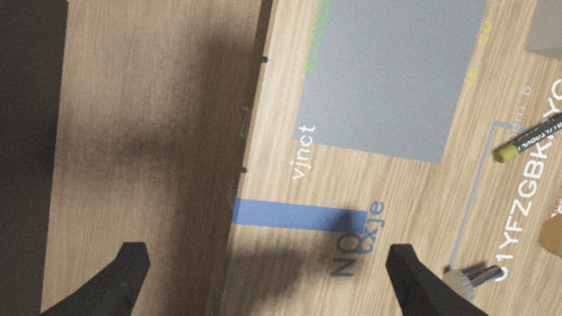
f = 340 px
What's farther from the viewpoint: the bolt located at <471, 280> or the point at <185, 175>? The point at <185, 175>
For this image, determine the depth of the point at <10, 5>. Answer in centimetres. 50.6 centimetres
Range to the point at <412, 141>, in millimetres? 185 millimetres
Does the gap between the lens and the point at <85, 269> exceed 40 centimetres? Yes
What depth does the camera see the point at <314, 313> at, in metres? 0.192 metres
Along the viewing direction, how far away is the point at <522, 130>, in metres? 0.207 metres
